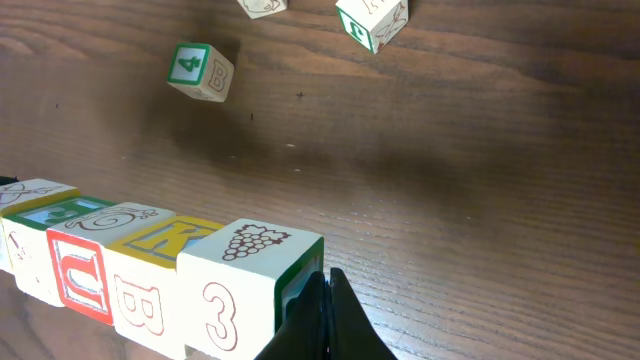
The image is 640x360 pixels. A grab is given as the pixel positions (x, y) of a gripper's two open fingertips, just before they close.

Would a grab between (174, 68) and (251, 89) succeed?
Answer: Yes

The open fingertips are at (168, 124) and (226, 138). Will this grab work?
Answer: No

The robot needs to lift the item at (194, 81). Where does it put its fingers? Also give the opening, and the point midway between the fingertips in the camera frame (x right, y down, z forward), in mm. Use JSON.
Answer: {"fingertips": [[219, 117], [232, 45]], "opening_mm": 54, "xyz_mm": [-64, -69, 229]}

